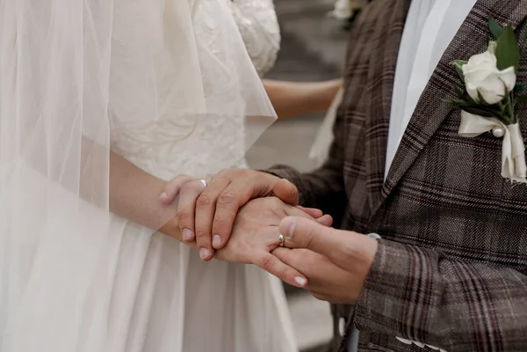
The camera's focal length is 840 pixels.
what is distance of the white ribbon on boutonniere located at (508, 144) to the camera 67.2 cm
